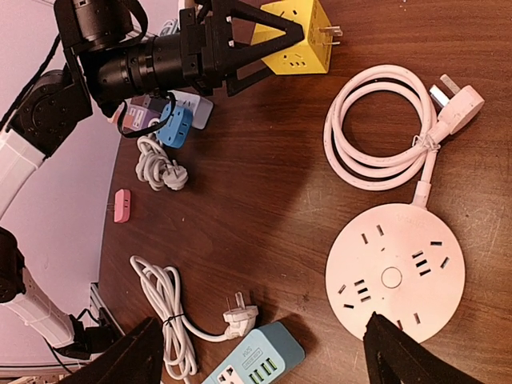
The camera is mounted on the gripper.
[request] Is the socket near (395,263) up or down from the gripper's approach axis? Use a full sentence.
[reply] For pointing at the socket near (395,263), the required vertical shift in the end effector's frame is down.
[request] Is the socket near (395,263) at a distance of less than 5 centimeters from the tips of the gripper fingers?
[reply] no
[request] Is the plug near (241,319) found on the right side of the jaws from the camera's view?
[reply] no
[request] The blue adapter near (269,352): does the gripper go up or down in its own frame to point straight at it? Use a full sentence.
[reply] For pointing at the blue adapter near (269,352), the required vertical shift in the gripper frame is down.
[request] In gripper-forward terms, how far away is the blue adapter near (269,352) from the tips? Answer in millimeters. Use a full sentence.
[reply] In the pointing direction, the distance still to close between the jaws and the blue adapter near (269,352) is 71 millimeters.
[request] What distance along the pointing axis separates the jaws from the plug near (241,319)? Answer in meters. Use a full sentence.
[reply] Only counting the approach direction, the plug near (241,319) is forward of the fingertip plane by 0.10 meters.
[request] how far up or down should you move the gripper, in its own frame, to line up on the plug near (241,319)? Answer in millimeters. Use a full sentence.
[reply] The TCP, moving up or down in gripper coordinates to center on the plug near (241,319), needs to go 117 millimeters down.
